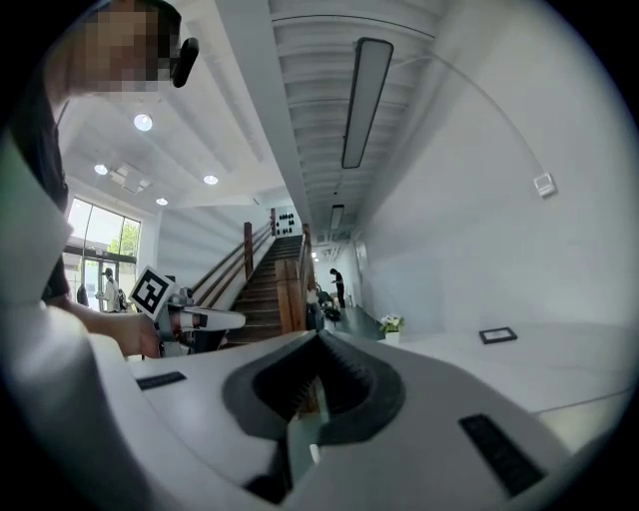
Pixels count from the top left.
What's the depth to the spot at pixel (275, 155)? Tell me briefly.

Maybe 1.31 m.

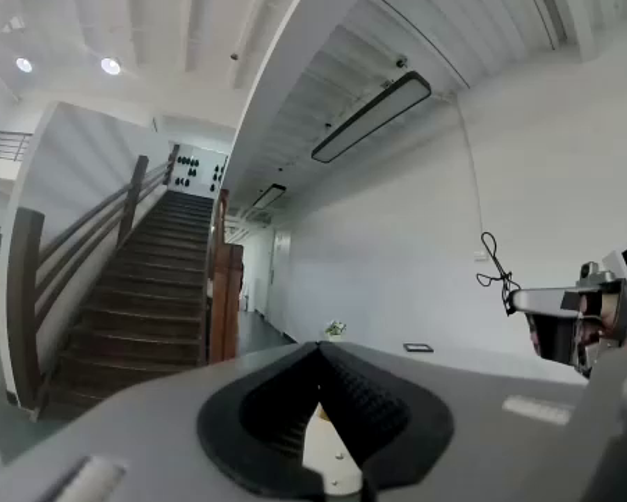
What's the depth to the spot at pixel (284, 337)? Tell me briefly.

Maybe 3.50 m.

